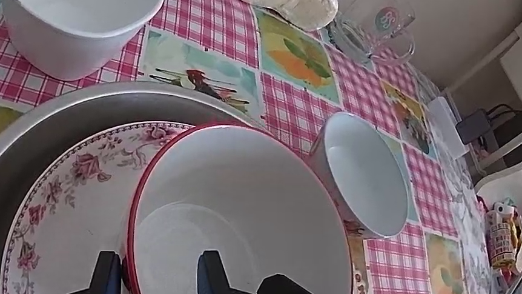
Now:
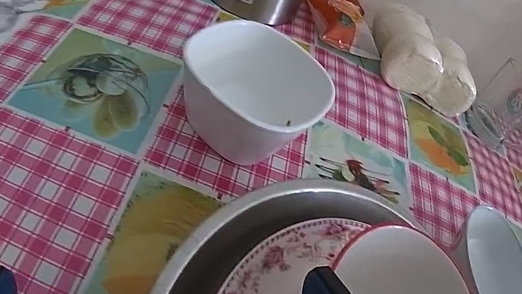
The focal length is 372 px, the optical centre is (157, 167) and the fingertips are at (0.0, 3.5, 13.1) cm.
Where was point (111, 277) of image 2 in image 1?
out of view
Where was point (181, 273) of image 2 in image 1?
out of view
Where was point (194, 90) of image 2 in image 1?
[11, 8]
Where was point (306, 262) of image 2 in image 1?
[129, 171]
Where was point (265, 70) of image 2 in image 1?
out of view
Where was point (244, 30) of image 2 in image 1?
out of view
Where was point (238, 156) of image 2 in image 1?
[63, 72]
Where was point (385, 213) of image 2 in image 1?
[219, 115]
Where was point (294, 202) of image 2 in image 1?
[108, 106]
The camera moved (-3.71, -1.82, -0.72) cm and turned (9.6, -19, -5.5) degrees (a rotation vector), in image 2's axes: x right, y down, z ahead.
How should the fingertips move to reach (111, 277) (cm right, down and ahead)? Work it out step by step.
In image 1: out of view, so can't triangulate
Depth: about 22.0 cm
Right of the camera: about -2.8 cm
Down from the camera: about 6.7 cm
From the fingertips = (right, down, depth) - fingertips = (-2.8, 6.7, 22.0) - (0.0, 3.5, 13.1) = (-2.8, 3.2, 8.9) cm
If I closed now, would that point be between the fingertips? no
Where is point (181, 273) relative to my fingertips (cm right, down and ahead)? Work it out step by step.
In image 1: out of view, so can't triangulate
Depth: about 16.2 cm
Right of the camera = (x - centre x) * depth / focal length = (181 - 157) * 16.2 / 372 = 1.0 cm
Down from the camera = (y - centre y) * depth / focal length = (273 - 167) * 16.2 / 372 = 4.6 cm
From the fingertips = (right, down, depth) - fingertips = (1.0, 4.6, 16.2) - (0.0, 3.5, 13.1) = (1.0, 1.1, 3.1) cm
If I closed now, would that point be between the fingertips? no
